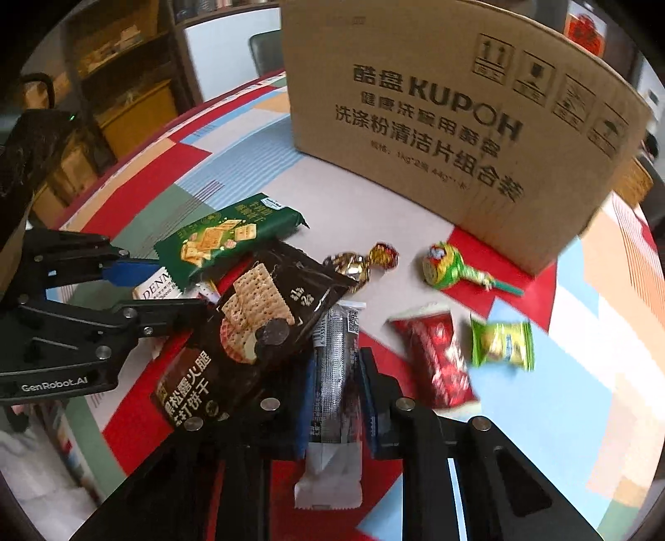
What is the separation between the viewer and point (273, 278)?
120 mm

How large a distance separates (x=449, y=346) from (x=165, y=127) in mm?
486

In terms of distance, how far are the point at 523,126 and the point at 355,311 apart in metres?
0.129

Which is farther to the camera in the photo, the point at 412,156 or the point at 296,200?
the point at 296,200

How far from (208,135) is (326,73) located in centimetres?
21.2

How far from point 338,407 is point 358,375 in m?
0.017

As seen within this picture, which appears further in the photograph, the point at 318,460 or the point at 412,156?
the point at 412,156

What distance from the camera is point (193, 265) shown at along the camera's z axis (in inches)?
4.78

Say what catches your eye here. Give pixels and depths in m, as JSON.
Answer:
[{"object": "small green pack", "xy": [503, 346], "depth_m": 0.111}, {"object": "lollipop", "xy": [453, 271], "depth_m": 0.129}, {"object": "dark silver-wrapped bar", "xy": [335, 375], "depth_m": 0.108}, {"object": "white pack", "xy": [159, 287], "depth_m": 0.121}, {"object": "red pack", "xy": [437, 358], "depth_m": 0.107}, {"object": "gold-wrapped candy", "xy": [366, 260], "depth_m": 0.136}]

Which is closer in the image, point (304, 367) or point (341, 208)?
point (304, 367)

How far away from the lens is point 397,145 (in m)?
0.145

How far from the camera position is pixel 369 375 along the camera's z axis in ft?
0.316

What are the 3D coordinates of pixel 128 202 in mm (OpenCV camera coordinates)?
(-233, -94, 206)

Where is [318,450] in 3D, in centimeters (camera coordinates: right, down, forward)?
(-0.8, 7.1, 9.5)

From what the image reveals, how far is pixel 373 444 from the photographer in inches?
2.70

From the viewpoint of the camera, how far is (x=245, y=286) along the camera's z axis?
4.77 inches

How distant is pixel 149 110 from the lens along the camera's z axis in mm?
643

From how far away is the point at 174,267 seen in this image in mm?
123
